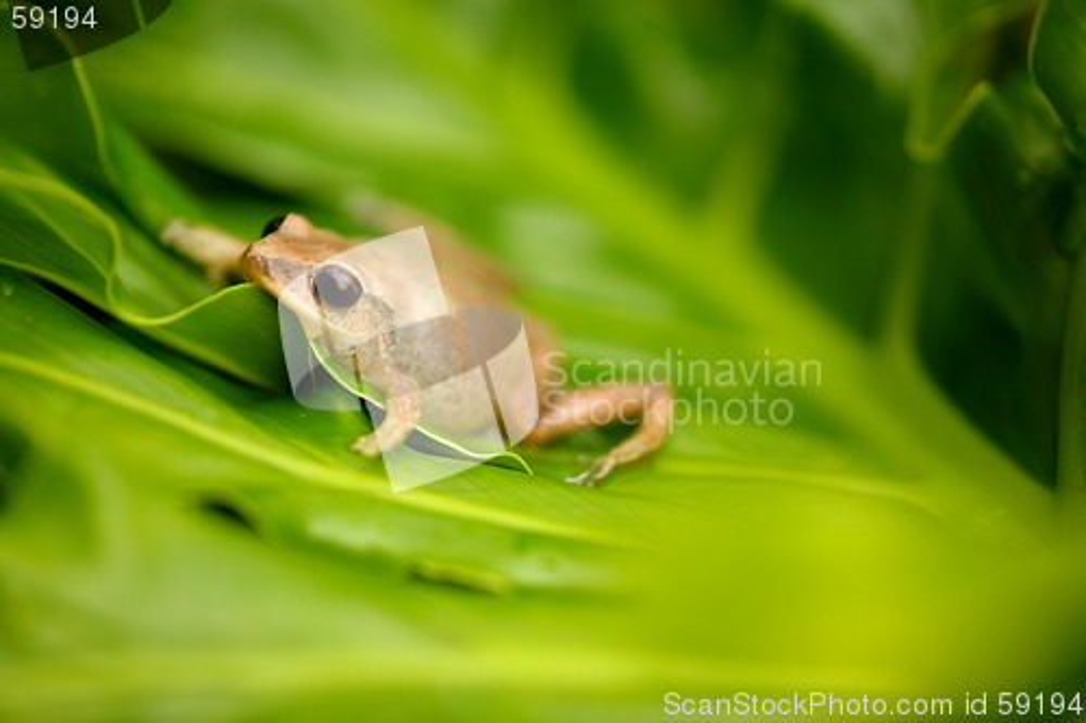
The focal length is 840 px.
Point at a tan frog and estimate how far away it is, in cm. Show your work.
Position in the image: (415, 359)
Edge pixels: (168, 224), (663, 441)
Apparent span = sqrt((663 - 168)**2 + (441 - 224)**2) = 540 px
Real span ~ 4.0 cm
Depth = focal length * real span / apparent span = 840 * 4.0 / 540 = 6.2 cm
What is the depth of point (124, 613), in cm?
4.4
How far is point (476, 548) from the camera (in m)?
0.049
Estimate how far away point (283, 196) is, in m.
0.078
